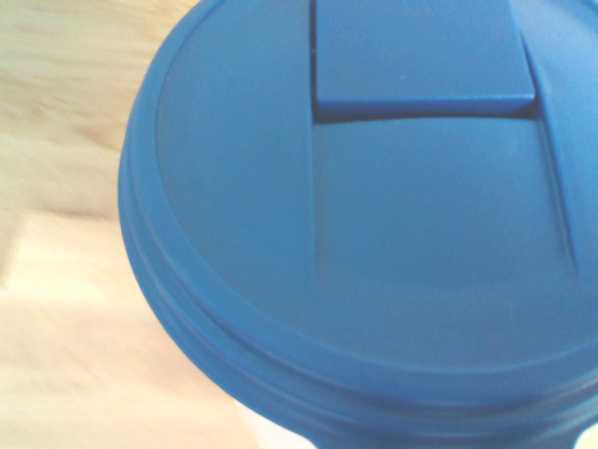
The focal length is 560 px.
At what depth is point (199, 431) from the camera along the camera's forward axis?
1.068ft

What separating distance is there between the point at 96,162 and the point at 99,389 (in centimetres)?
14.5

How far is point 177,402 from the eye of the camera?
0.329 m

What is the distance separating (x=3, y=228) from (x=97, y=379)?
0.113 meters

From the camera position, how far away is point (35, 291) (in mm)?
342

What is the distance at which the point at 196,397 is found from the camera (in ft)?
1.083

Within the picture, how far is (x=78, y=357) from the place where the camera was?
1.087 ft

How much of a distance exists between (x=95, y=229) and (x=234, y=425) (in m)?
0.147

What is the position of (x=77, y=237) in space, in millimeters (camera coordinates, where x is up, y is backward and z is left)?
(-11, -356, 139)

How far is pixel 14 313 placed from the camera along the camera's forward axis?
0.336 metres

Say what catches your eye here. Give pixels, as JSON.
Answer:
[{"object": "blue lid", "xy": [374, 243]}]

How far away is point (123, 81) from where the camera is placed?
397mm

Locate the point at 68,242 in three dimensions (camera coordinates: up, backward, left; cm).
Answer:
(-1.4, -35.4, 14.4)

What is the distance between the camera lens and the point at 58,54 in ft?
1.318
